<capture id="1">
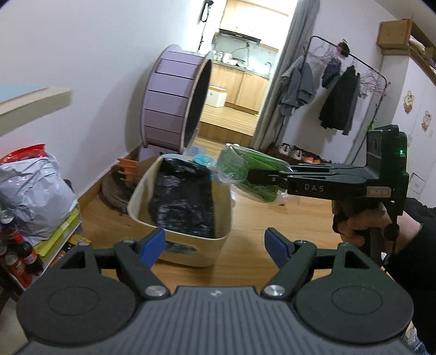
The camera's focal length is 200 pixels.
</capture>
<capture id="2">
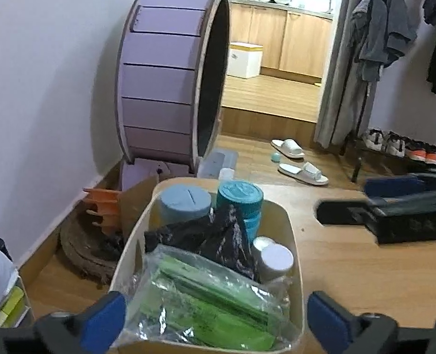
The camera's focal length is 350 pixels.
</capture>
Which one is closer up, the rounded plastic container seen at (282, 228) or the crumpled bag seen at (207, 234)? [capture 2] crumpled bag
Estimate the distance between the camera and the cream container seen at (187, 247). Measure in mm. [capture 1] 242
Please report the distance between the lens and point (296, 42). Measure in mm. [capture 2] 3374
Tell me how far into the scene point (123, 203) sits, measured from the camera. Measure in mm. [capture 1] 1002
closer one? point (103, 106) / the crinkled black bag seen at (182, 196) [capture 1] crinkled black bag seen at (182, 196)
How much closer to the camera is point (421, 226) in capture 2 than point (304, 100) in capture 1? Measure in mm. 1474
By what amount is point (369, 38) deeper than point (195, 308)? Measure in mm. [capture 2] 1404
